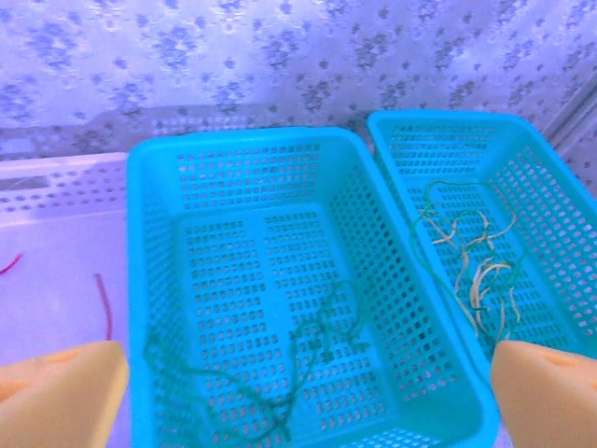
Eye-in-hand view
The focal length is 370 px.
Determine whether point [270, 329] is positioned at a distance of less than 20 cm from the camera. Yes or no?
no
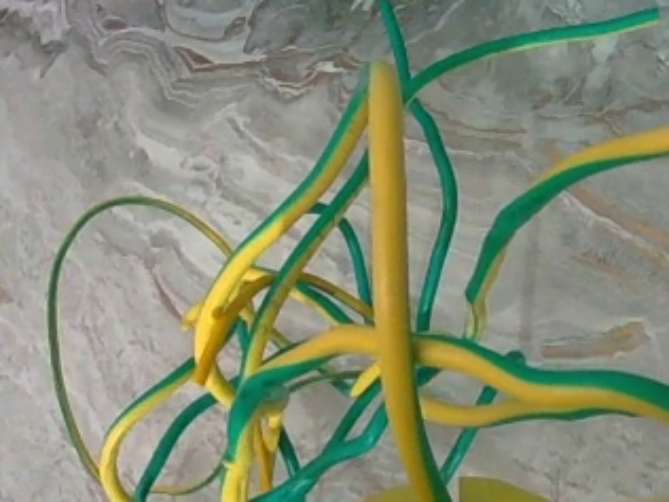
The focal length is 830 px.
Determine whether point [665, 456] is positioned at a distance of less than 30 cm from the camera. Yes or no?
yes
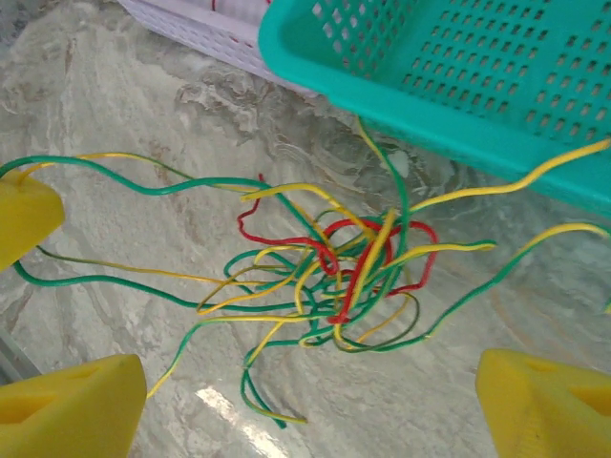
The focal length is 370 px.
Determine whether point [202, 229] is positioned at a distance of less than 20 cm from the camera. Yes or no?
no
